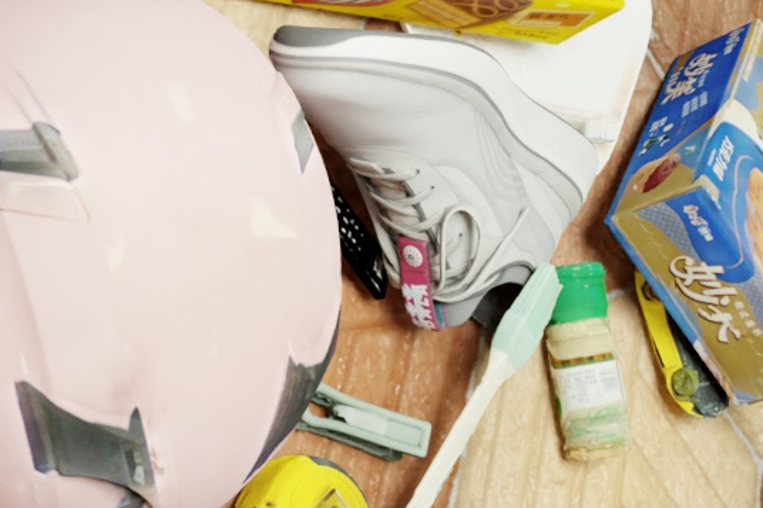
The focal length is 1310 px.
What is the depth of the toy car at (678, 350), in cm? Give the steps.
Edge pixels: (635, 274), (727, 408)
Actual size across the line of sight ~ 10.2 cm
Apparent size = sqrt((727 - 635)**2 + (408 - 274)**2) = 163 px
Depth = focal length * actual size / apparent size = 1310 * 10.2 / 163 = 82.0 cm
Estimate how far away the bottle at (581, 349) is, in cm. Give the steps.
Edge pixels: (567, 265), (599, 458)
Actual size across the line of sight ~ 11.3 cm
Apparent size = sqrt((599 - 567)**2 + (458 - 265)**2) = 196 px
Depth = focal length * actual size / apparent size = 1310 * 11.3 / 196 = 75.5 cm
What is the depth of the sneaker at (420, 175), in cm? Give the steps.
Edge pixels: (292, 25), (454, 326)
Actual size across the line of sight ~ 17.3 cm
Apparent size = sqrt((454 - 292)**2 + (326 - 25)**2) = 342 px
Depth = focal length * actual size / apparent size = 1310 * 17.3 / 342 = 66.3 cm
